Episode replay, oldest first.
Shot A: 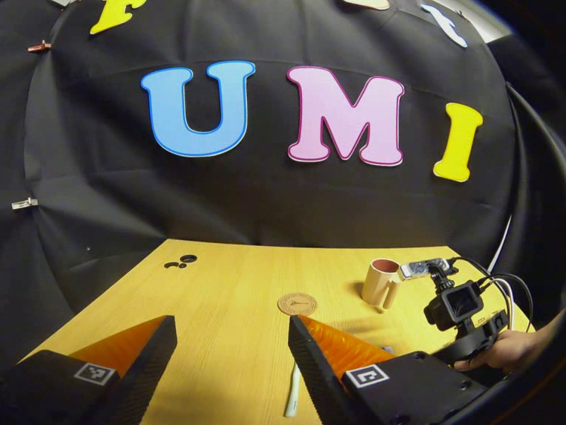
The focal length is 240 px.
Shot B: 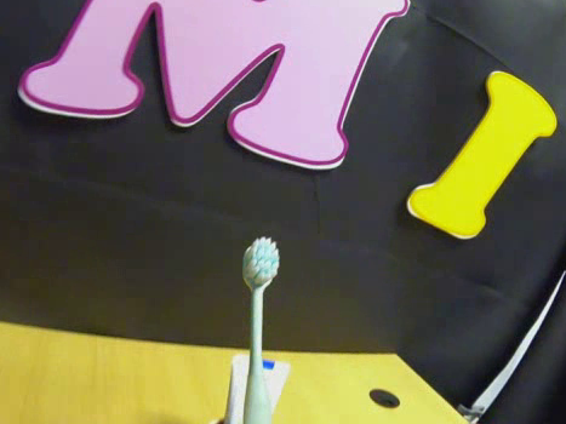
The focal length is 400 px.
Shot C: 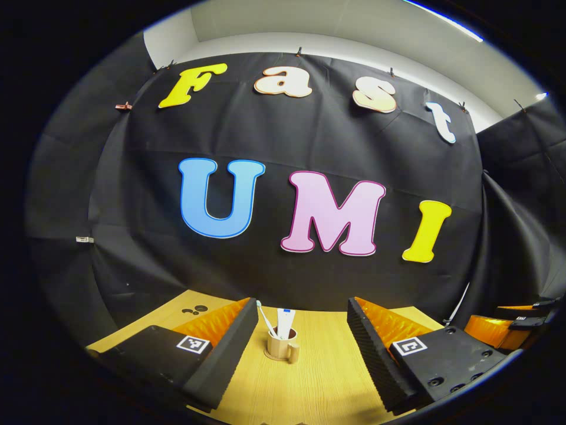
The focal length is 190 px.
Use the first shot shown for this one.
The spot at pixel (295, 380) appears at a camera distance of 28.7 centimetres.
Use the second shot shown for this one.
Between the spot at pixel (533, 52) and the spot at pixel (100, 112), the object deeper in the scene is the spot at pixel (533, 52).
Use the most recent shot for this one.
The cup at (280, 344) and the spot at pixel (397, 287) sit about 57.3 centimetres from each other.
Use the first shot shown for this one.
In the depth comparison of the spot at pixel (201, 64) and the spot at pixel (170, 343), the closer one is the spot at pixel (170, 343).
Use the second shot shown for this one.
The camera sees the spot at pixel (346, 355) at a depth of 63.5 centimetres.
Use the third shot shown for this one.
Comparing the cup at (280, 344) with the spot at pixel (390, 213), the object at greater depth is the spot at pixel (390, 213).
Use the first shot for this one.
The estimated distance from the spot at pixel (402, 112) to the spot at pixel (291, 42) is 40.1 centimetres.
